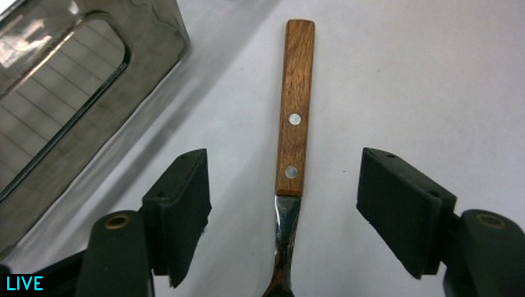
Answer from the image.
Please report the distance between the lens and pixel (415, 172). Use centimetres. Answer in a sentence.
The scene depth at pixel (415, 172) is 7.9cm.
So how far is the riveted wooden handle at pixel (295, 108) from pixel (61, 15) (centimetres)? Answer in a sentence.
As the crow flies, the riveted wooden handle at pixel (295, 108) to pixel (61, 15) is 9.7cm.
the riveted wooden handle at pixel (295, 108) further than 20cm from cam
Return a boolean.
False
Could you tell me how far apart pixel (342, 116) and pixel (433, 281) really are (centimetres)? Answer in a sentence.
The direct distance between pixel (342, 116) and pixel (433, 281) works out to 9.1cm.
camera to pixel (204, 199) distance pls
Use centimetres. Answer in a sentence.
Relative to the camera, pixel (204, 199) sits at a depth of 9.3cm.
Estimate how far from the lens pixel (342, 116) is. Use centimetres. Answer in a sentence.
Relative to the camera, pixel (342, 116) sits at a depth of 14.7cm.
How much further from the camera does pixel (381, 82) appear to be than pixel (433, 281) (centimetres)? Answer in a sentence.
The additional distance from the camera to pixel (381, 82), beyond pixel (433, 281), is 2.7cm.
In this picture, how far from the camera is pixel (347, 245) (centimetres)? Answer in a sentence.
Along the camera's viewing axis, pixel (347, 245) is 13.2cm out.
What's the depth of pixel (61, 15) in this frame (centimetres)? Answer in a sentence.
From the lens, pixel (61, 15) is about 8.0cm away.
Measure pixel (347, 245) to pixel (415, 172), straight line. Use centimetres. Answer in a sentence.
A string stretched from pixel (347, 245) to pixel (415, 172) would measure 6.7cm.
